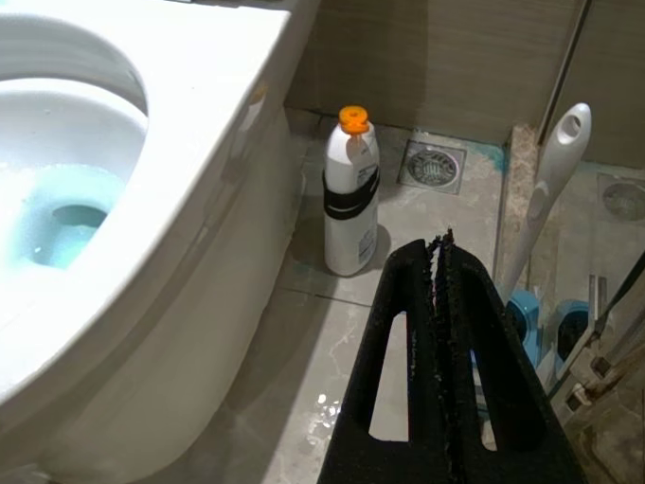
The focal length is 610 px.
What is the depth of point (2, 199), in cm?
60.3
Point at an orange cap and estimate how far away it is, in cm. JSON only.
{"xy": [353, 116], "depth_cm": 66.3}
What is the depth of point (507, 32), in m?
0.855
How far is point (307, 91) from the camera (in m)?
1.010
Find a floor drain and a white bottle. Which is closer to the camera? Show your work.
Floor drain: pixel (627, 199), depth ~ 95.6 cm
White bottle: pixel (353, 154), depth ~ 68.2 cm
Depths: 68.2 < 95.6
Closer to the camera: white bottle
